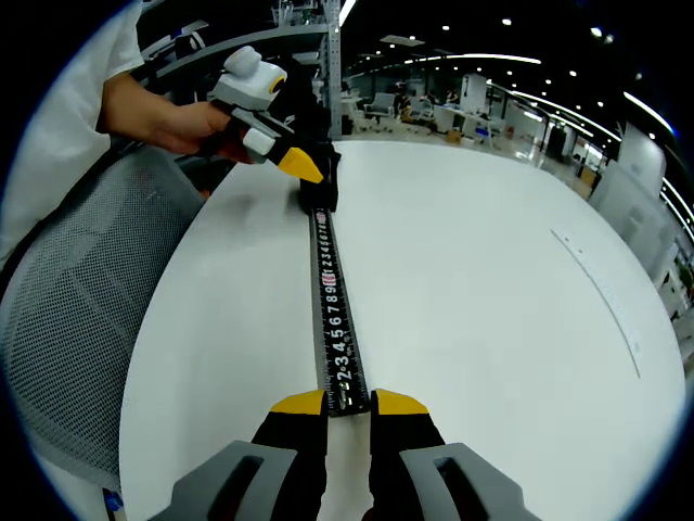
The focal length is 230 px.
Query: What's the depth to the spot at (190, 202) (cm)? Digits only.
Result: 30.7
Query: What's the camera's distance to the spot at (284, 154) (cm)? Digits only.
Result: 21.6
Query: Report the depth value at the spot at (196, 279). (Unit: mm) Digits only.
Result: 203
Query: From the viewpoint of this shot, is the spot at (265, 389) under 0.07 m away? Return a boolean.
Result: false
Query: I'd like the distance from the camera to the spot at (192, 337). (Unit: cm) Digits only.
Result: 15.5
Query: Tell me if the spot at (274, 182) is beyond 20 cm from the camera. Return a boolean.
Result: true
